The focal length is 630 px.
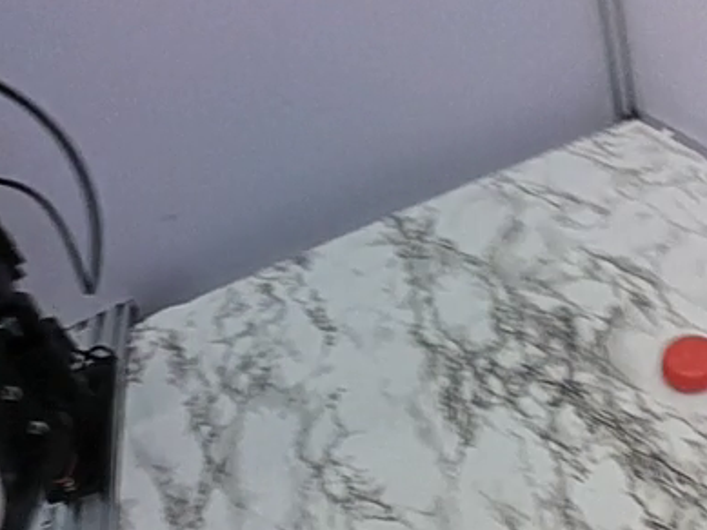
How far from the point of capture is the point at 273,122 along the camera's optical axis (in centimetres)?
73.2

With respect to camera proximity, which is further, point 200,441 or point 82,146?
point 82,146

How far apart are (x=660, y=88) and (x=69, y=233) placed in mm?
770

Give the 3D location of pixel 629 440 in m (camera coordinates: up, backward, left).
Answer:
(-0.121, -0.395, -0.192)

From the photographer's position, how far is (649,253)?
0.54m

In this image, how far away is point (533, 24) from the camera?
748mm

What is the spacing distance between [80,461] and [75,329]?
0.26m

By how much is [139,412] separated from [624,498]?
457 millimetres

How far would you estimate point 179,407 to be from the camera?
0.58 meters

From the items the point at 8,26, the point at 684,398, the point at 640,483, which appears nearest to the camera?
the point at 640,483

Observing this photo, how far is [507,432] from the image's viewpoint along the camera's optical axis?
43.9 centimetres

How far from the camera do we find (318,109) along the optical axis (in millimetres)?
738

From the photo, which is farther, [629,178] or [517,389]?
[629,178]

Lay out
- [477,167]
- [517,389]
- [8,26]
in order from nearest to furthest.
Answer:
[517,389] < [8,26] < [477,167]

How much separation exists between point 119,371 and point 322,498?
33.3 cm

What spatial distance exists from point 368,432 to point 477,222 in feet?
0.96

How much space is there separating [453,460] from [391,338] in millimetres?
156

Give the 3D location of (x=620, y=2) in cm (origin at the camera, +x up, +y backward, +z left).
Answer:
(35.2, -72.9, -34.8)

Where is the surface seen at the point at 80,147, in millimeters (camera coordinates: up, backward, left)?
(139, -683, 320)

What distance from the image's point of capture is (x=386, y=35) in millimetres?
714

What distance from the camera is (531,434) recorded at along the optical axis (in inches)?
16.91

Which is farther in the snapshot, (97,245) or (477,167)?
(477,167)

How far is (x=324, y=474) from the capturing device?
46.3 cm
